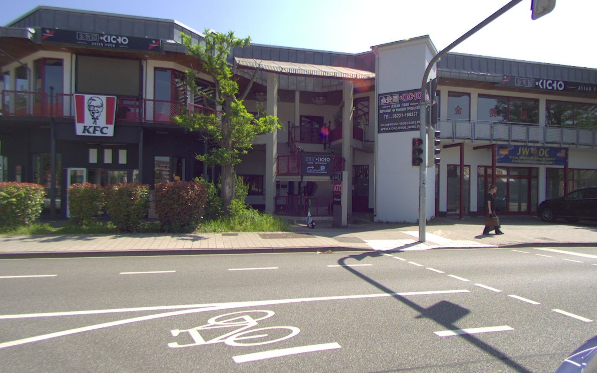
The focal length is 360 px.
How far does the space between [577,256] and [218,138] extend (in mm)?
11054

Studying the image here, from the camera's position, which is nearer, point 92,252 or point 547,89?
point 92,252

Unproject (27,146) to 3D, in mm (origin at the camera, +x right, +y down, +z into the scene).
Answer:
(-12003, -1723, 15447)

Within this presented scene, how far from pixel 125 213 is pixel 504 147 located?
1824 cm

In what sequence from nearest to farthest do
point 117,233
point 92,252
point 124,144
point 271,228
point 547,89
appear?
1. point 92,252
2. point 117,233
3. point 271,228
4. point 124,144
5. point 547,89

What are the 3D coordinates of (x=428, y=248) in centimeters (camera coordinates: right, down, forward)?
(356, 165, 983)

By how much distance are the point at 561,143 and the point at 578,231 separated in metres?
8.35

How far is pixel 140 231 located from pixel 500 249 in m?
10.5

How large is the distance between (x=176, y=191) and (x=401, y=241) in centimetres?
691

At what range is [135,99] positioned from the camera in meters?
14.4

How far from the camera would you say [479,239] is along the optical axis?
11.3 meters

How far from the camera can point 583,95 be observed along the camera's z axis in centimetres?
2204

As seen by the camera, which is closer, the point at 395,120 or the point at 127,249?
the point at 127,249

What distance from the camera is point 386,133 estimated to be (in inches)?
633

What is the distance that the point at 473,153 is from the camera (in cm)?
2032

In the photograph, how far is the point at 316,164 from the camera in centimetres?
1672

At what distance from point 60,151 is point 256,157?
444 inches

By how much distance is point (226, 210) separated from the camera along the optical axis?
41.2 feet

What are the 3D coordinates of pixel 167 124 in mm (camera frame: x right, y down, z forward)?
(-5486, -2480, 14772)

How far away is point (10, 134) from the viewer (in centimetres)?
1656

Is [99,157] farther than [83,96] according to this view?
Yes

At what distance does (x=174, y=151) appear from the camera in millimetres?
16395

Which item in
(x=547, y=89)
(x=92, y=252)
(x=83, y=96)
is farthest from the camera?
(x=547, y=89)
